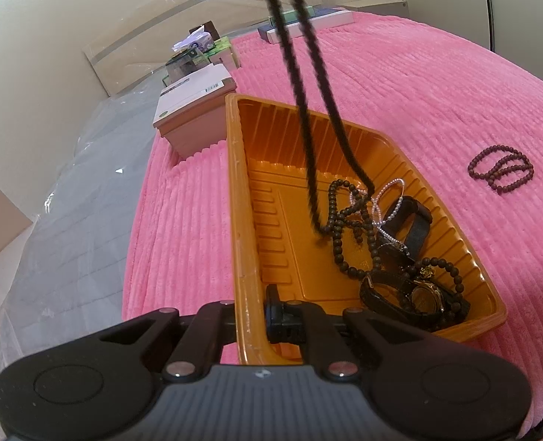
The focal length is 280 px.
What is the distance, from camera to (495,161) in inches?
10.75

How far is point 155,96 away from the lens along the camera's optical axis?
3.107 feet

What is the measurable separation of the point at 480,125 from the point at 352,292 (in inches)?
13.94

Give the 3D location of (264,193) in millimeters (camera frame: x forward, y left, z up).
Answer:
(260, 7, 26)

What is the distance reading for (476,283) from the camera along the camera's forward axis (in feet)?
0.534

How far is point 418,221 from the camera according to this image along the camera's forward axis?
0.733 ft

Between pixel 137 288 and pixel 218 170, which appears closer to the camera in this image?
pixel 137 288

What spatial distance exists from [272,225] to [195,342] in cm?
16.8

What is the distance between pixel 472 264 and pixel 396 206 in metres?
0.096

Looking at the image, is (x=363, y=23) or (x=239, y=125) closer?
(x=239, y=125)

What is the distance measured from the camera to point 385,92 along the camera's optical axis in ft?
1.466

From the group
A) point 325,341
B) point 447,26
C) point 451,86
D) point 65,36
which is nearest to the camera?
point 325,341

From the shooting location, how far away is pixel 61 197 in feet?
2.268

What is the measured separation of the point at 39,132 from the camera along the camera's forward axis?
0.826 meters

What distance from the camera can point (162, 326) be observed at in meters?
0.076

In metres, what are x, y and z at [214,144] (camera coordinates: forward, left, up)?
(0.502, 0.107, 0.144)

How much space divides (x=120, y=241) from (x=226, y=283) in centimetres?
25.8

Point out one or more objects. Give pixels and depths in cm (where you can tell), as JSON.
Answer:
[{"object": "pearl bracelet", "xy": [388, 194]}, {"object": "pink ribbed blanket", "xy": [436, 98], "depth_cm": 39.3}, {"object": "plastic-wrapped mattress", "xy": [47, 229], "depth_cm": 60.6}, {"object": "brown bead bracelet", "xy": [501, 169]}, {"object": "orange plastic tray", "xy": [243, 209], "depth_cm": 14.9}, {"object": "white-topped box", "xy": [195, 106], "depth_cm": 44.7}]
